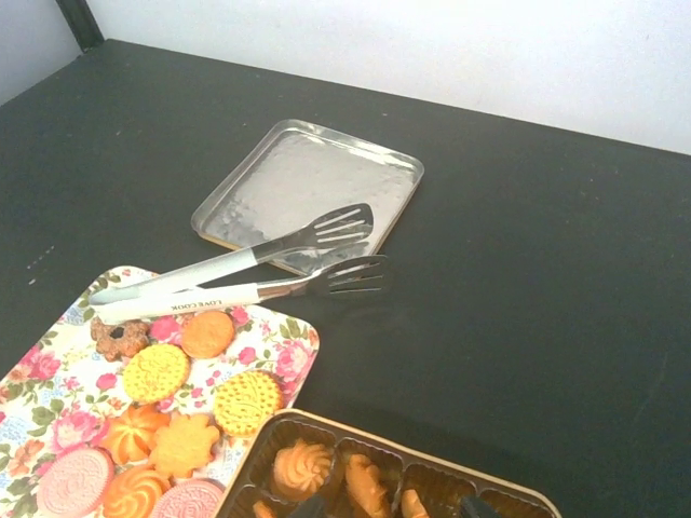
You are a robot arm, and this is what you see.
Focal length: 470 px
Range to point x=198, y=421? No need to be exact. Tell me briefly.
0.33 metres from the camera.
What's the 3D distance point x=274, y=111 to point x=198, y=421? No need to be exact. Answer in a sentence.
My estimate is 0.40 metres.
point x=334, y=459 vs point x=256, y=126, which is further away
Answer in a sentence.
Point x=256, y=126 is more distant.
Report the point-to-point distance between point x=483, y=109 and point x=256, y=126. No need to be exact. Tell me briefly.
Approximately 0.28 metres.
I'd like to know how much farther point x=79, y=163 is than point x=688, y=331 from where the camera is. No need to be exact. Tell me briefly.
0.20 metres farther.
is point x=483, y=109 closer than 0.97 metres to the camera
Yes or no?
yes
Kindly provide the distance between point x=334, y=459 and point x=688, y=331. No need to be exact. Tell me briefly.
About 0.30 metres, straight-line.
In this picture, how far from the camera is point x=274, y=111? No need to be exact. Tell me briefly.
0.60 metres or so.
